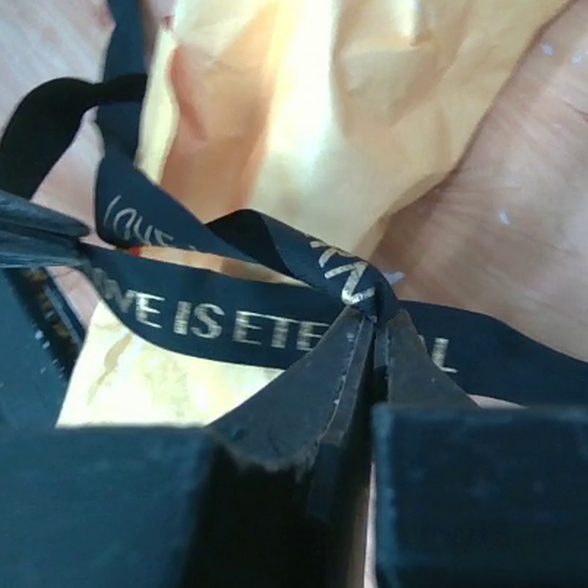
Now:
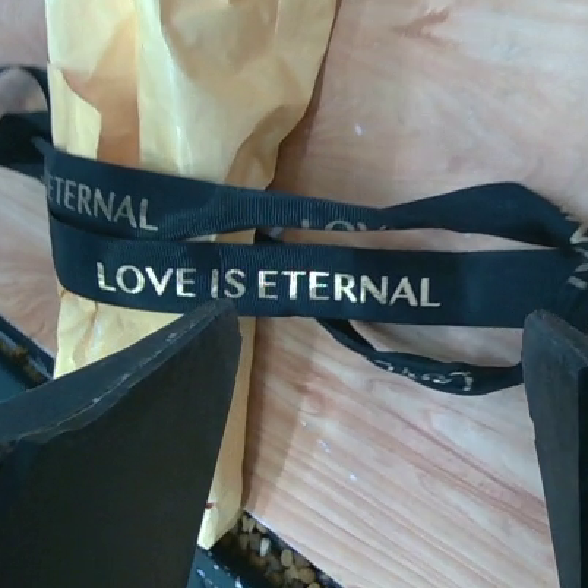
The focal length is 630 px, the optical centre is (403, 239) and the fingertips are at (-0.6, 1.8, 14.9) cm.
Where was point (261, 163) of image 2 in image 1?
[381, 225]
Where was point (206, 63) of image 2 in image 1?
[365, 114]
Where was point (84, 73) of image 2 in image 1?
[206, 55]
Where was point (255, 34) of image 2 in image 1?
[425, 80]
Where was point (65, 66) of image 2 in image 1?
[186, 41]
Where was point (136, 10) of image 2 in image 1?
out of view
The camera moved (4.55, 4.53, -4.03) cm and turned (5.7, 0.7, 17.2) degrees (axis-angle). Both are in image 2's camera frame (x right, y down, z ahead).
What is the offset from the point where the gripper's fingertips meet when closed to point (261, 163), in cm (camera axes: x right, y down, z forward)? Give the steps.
Same point in image 1: (381, 225)
Lens distortion: small
With the camera's turn undone = (381, 225) rotated by (-5.7, -0.7, -17.2) degrees = (380, 295)
Disparity in y = 295 - 163 = 132 px
Pixels from centre = 295 - 239 = 56 px
Depth = (focal length * move down - pixels from centre * move ahead) / disparity = (630 * 4.53 - 56 * (-4.03)) / 132 = (2853.9 - (-225.68)) / 132 = 3079.58 / 132 = 23.3 cm
Right of the camera = (x - centre x) * depth / focal length = (261 - 403) * 23.3 / 630 = -5.3 cm
Down from the camera = (y - centre y) * depth / focal length = (163 - 239) * 23.3 / 630 = -2.8 cm
Offset = (right, down, depth) - fingertips = (-5.3, -2.8, 23.3) - (-0.6, 1.8, 14.9) = (-4.7, -4.6, 8.4) cm
Between the fingers? no
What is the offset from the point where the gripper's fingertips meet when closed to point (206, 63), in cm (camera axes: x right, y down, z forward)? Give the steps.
Same point in image 1: (365, 114)
Lens distortion: small
With the camera's turn undone = (365, 114) rotated by (-5.7, -0.7, -17.2) degrees = (332, 195)
Disparity in y = 195 - 63 = 132 px
Pixels from centre = 195 - 239 = -44 px
Depth = (focal length * move down - pixels from centre * move ahead) / disparity = (630 * 4.53 - (-44) * (-4.03)) / 132 = (2853.9 - 177.32) / 132 = 2676.58 / 132 = 20.3 cm
Right of the camera = (x - centre x) * depth / focal length = (206 - 403) * 20.3 / 630 = -6.3 cm
Down from the camera = (y - centre y) * depth / focal length = (63 - 239) * 20.3 / 630 = -5.7 cm
Offset = (right, down, depth) - fingertips = (-6.3, -5.7, 20.3) - (-0.6, 1.8, 14.9) = (-5.7, -7.5, 5.4) cm
Between the fingers? no
